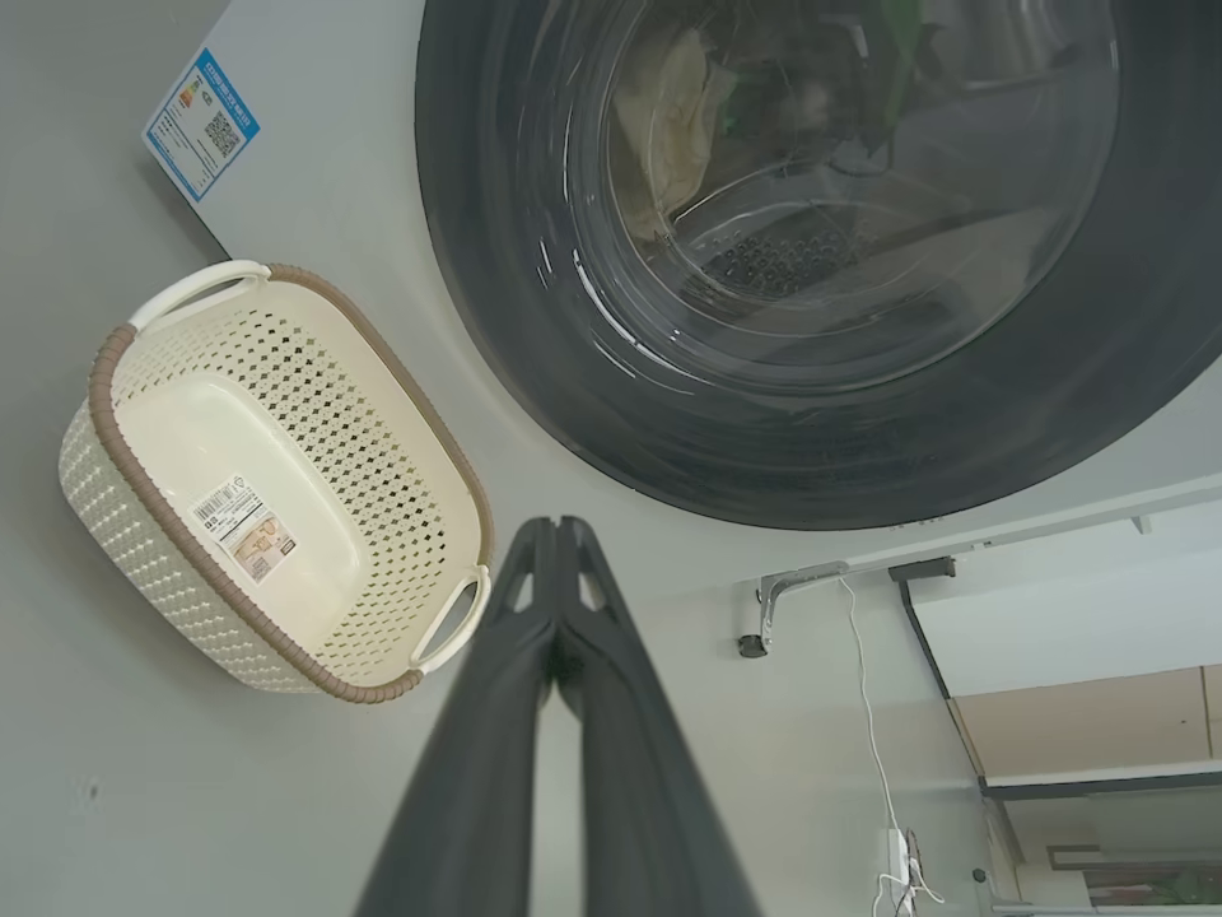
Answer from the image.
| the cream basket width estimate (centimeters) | 28.9 |
